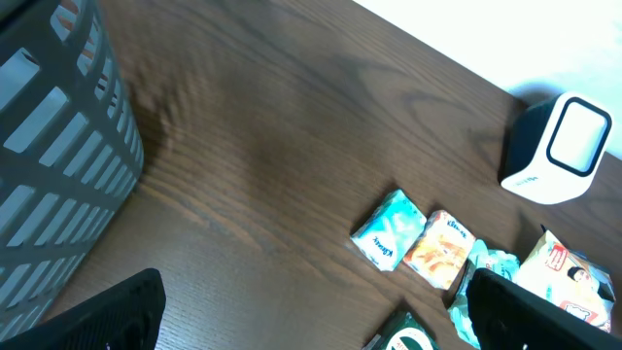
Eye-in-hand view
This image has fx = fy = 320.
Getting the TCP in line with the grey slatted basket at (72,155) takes 12.7 cm to the left and 0.9 cm up.
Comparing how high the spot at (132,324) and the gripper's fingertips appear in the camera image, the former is lower.
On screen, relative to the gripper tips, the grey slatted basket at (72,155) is higher.
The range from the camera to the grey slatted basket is 16.5 cm.
